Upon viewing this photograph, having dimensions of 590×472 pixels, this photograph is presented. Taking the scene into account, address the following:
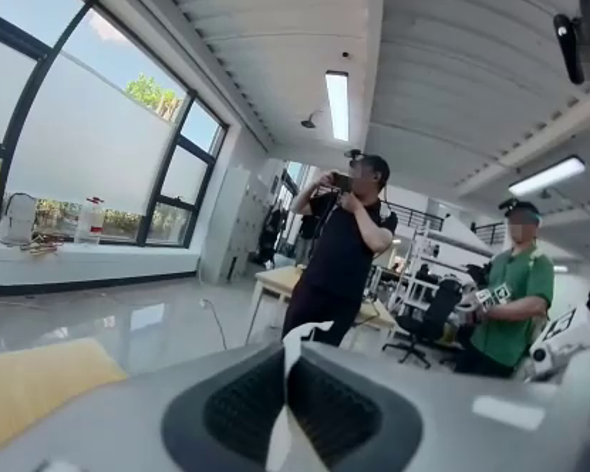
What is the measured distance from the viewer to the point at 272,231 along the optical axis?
14.269 feet

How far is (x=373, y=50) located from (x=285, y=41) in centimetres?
88.3

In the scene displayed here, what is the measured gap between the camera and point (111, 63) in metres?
1.278

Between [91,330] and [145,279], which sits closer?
[91,330]

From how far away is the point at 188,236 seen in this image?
3088 mm

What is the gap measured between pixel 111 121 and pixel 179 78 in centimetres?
102.2

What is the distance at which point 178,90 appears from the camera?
214.3 cm

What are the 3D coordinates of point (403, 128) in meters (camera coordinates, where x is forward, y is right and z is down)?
(2.348, 1.339, -1.310)

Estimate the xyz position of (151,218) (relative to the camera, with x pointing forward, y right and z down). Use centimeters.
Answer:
(231.1, -176.4, -22.2)

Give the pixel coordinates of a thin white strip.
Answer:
(285,420)

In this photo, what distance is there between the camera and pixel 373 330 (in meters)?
3.130

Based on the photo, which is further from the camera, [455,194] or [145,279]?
[455,194]

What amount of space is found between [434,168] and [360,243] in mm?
3040

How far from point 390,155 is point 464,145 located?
122.0cm

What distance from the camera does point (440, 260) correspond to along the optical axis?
10.285 ft

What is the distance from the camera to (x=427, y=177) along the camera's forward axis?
11.591 feet

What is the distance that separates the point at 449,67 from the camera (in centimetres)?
133.6

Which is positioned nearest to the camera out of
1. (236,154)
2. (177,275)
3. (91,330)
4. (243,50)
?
(91,330)
